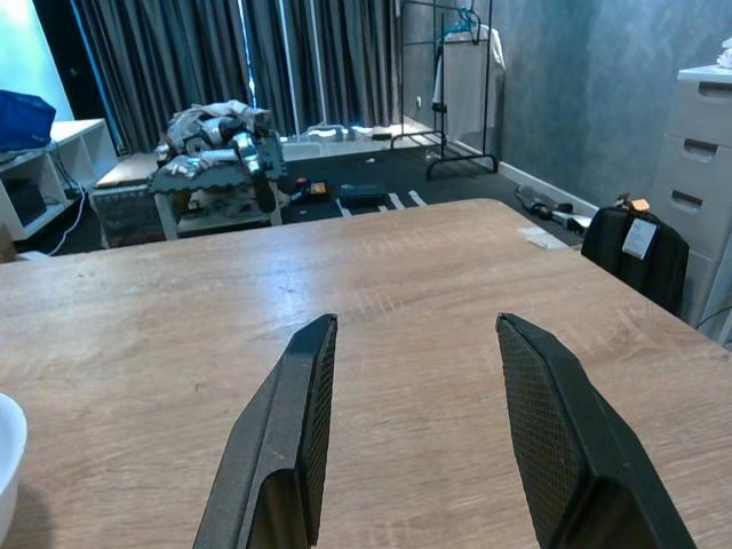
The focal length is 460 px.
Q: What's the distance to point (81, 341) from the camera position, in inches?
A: around 13.9 inches
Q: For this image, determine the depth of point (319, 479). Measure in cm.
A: around 8.0 centimeters
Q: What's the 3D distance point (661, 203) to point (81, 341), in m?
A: around 1.342 meters
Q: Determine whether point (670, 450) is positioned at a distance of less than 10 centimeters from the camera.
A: no
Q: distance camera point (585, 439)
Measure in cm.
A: around 6.8 centimeters
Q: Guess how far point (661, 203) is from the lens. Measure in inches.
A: around 48.0 inches
